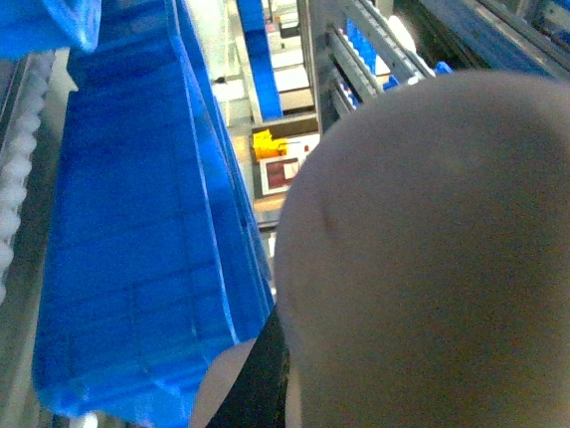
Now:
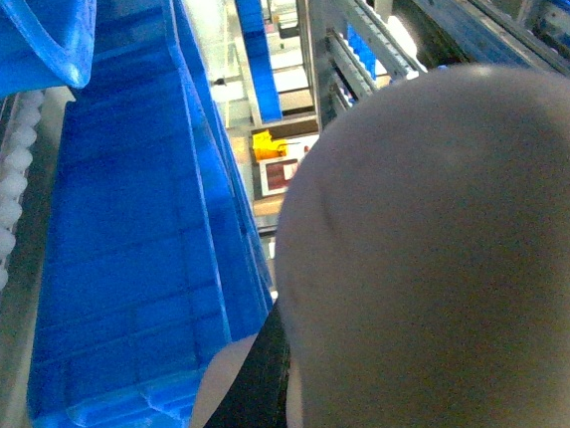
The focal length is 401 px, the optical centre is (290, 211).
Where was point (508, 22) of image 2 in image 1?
[504, 12]
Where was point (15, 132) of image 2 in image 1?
[20, 117]
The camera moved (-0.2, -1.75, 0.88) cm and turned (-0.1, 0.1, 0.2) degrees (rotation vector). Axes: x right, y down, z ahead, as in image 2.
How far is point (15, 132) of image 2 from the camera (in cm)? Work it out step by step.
Match in image 1: (20, 117)
Lens distortion: small
Without the rotation = (20, 117) rotated by (0.1, -0.1, -0.2) degrees = (19, 117)
Shift in y = 117 − 132 = -15 px
Pixels from centre = 117 − 211 = -94 px
Depth = (focal length × move down − pixels from centre × move ahead) ÷ shift = (401 × (-1.75) − (-94) × 0.88) ÷ (-15) = (-701.75 − (-82.72)) ÷ (-15) = -619.03 ÷ (-15) = 41.3 cm
